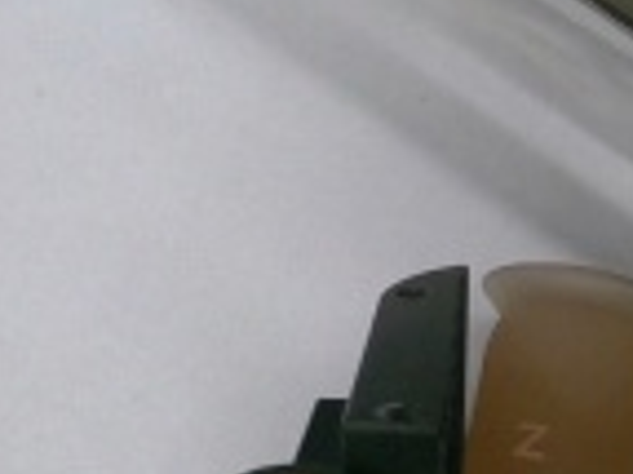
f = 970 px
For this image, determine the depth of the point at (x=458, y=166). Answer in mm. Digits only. 122
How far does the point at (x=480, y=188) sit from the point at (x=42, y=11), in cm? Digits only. 6.6
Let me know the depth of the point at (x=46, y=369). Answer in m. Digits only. 0.119
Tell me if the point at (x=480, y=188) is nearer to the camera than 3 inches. No.
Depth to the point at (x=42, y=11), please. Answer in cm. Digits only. 14.1
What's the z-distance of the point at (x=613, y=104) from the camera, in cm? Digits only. 12.2
